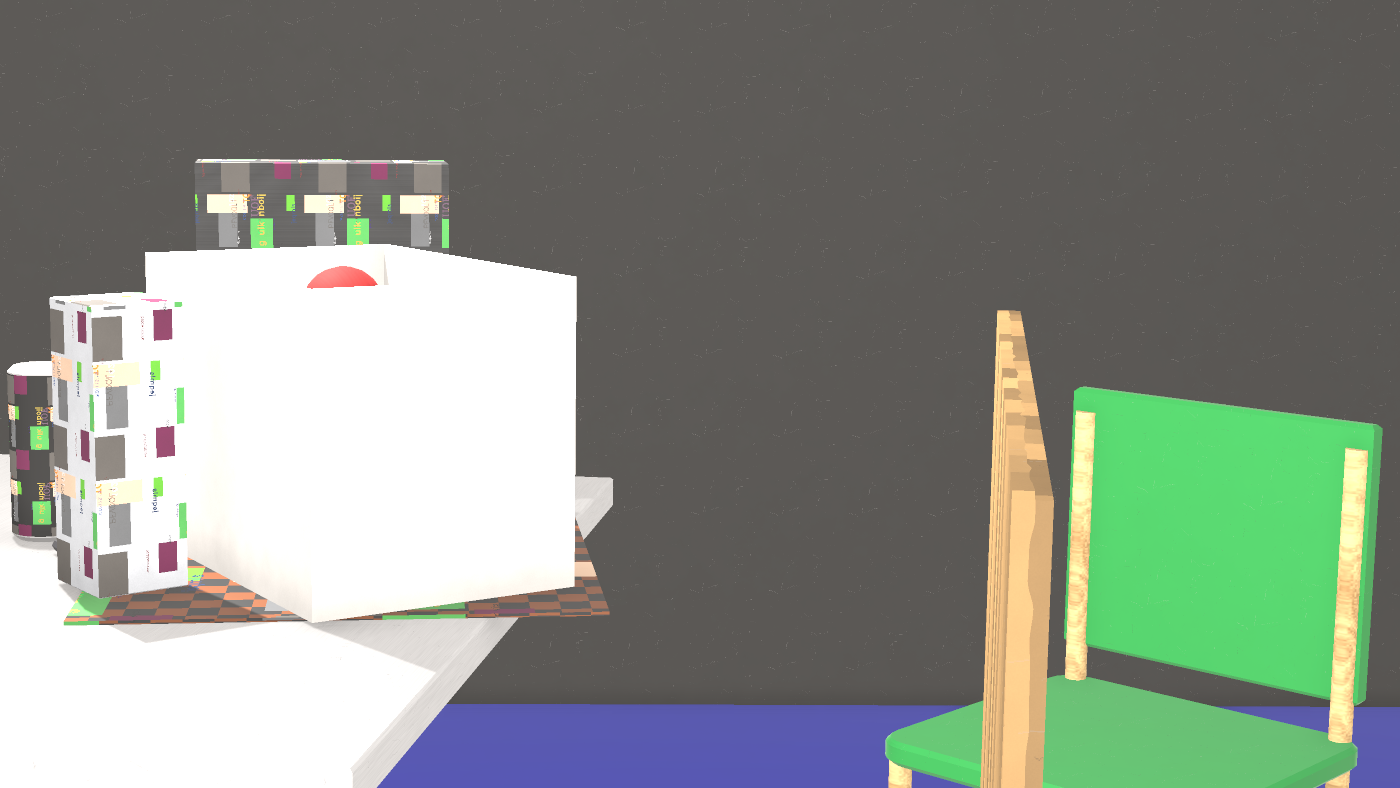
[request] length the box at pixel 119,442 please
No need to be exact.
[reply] Roughly 0.2 m
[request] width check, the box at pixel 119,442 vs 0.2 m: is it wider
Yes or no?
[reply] No
